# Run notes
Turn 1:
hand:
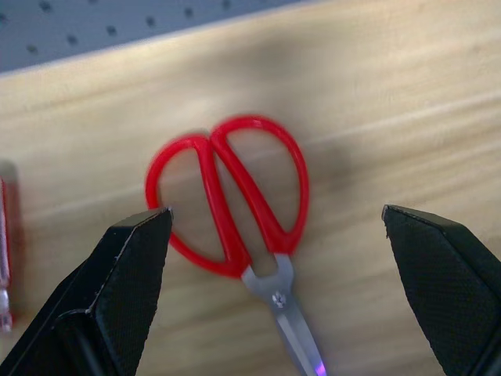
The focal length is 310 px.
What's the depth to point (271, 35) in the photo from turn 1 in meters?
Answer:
~0.191 meters
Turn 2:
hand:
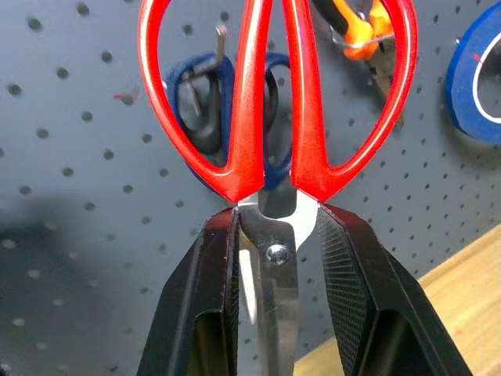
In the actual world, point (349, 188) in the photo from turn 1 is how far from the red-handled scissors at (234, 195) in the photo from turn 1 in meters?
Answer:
~0.061 meters
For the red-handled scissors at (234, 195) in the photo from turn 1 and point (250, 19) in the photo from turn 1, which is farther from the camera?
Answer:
Point (250, 19) in the photo from turn 1
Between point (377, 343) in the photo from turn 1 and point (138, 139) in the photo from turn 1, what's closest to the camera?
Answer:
Point (377, 343) in the photo from turn 1
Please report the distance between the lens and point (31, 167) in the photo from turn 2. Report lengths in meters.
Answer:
~0.165 meters
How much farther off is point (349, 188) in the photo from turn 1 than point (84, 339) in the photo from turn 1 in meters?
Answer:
~0.106 meters
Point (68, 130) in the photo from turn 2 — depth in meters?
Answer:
~0.166 meters
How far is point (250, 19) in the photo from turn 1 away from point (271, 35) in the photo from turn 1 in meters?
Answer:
~0.018 meters
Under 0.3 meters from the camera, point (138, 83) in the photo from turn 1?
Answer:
Yes
